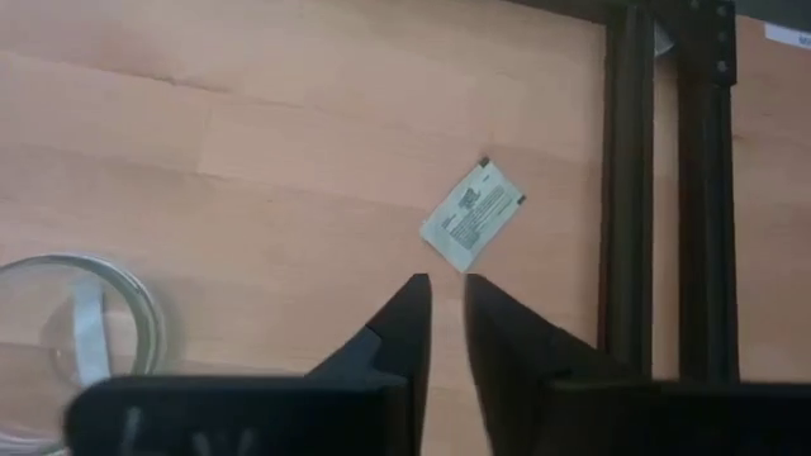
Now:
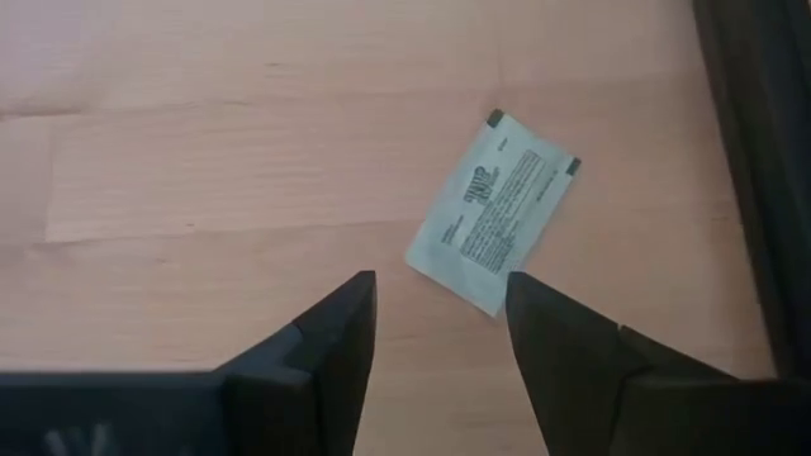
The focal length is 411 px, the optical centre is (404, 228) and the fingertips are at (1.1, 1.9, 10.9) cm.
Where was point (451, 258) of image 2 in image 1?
[445, 237]
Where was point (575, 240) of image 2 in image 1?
[513, 241]
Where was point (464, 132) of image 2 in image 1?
[464, 165]
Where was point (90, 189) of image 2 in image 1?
[231, 145]
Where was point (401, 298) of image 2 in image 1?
[412, 253]
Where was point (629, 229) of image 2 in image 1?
[542, 242]
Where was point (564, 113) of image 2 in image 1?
[523, 168]
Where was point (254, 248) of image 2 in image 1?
[328, 205]
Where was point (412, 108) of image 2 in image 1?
[437, 143]
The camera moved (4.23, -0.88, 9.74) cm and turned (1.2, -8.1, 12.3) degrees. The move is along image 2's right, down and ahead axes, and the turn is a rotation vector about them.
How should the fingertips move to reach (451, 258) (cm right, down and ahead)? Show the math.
Match in image 1: (445, 237)
Lens distortion: small
With the camera's turn undone = (445, 237) rotated by (-1.2, 8.1, -12.3) degrees = (506, 230)
Disparity in x = 506 - 451 = 55 px
Pixels from centre = 506 - 404 = 102 px
Depth = (focal length * move right - pixels from centre * move ahead) / disparity = (411 * 4.23 - 102 * 9.74) / 55 = (1738.53 - 993.48) / 55 = 745.05 / 55 = 13.5 cm
Right of the camera = (x - centre x) * depth / focal length = (451 - 404) * 13.5 / 411 = 1.5 cm
Down from the camera = (y - centre y) * depth / focal length = (258 - 228) * 13.5 / 411 = 1.0 cm
From the fingertips = (right, down, depth) - fingertips = (1.5, 1.0, 13.5) - (1.1, 1.9, 10.9) = (0.4, -0.9, 2.6) cm
If I closed now, would that point be between the fingertips? no
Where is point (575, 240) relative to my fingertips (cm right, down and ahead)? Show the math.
Match in image 1: (513, 241)
Lens distortion: small
With the camera's turn undone = (513, 241) rotated by (-1.2, 8.1, -12.3) degrees = (579, 219)
Disparity in y = 219 - 240 = -21 px
Pixels from centre = 219 - 228 = -9 px
Depth = (focal length * move down - pixels from centre * move ahead) / disparity = (411 * (-0.88) - (-9) * 9.74) / (-21) = (-361.68 - (-87.66)) / (-21) = -274.02 / (-21) = 13.0 cm
Right of the camera = (x - centre x) * depth / focal length = (575 - 404) * 13.0 / 411 = 5.4 cm
Down from the camera = (y - centre y) * depth / focal length = (240 - 228) * 13.0 / 411 = 0.4 cm
From the fingertips = (right, down, depth) - fingertips = (5.4, 0.4, 13.0) - (1.1, 1.9, 10.9) = (4.3, -1.5, 2.1) cm
If I closed now, would that point be between the fingertips? no
